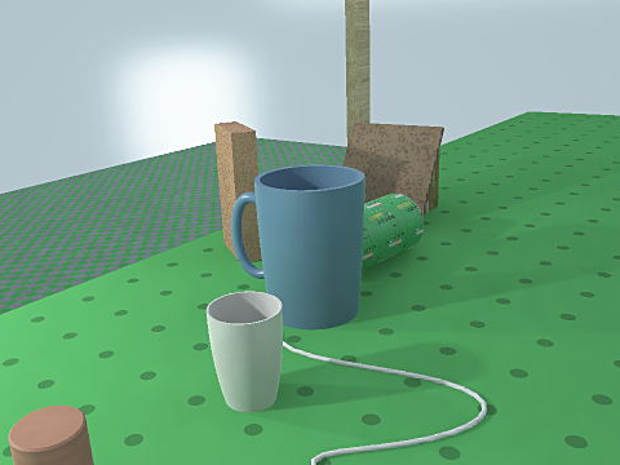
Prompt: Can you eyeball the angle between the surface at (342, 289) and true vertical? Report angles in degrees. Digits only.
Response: 4

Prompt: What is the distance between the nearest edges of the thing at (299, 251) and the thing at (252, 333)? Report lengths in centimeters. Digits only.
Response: 7.9

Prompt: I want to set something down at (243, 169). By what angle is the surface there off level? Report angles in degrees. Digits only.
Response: 90

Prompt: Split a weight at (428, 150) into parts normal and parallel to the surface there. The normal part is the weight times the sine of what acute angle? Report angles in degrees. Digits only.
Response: 30

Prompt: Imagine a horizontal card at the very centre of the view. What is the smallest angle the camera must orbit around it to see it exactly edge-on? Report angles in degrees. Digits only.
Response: 19

